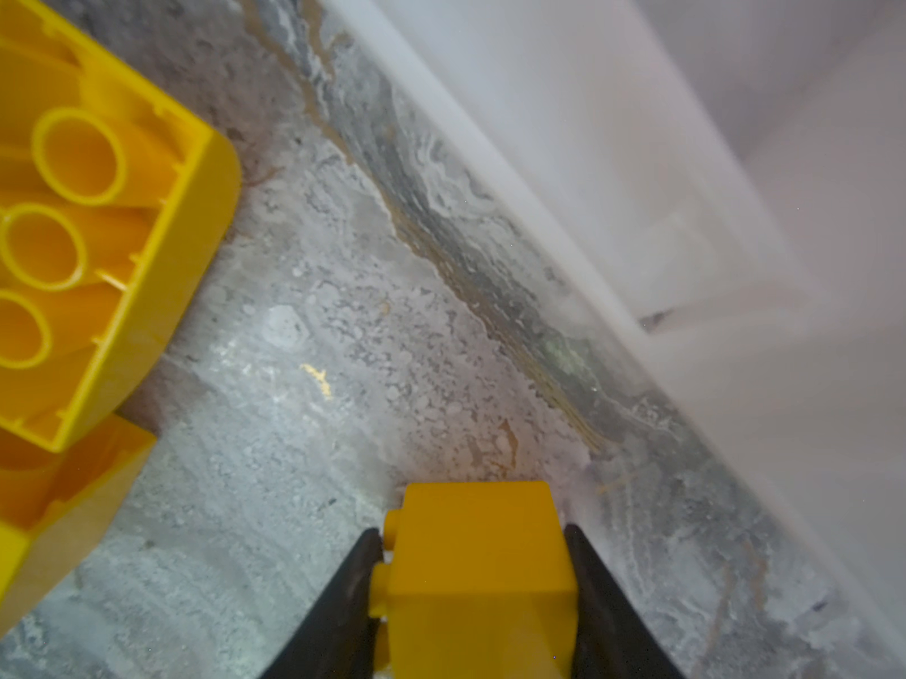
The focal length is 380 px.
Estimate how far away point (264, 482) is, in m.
0.10
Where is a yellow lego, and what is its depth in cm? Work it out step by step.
Position in the image: (474, 595)
Edges: (371, 580), (575, 580)
Size in the image = 575 - 371 = 204 px
True size ~ 4.1 cm
Depth = focal length * true size / size in the image = 380 * 4.1 / 204 = 7.6 cm
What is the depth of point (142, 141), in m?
0.06
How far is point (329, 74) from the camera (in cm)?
7.7
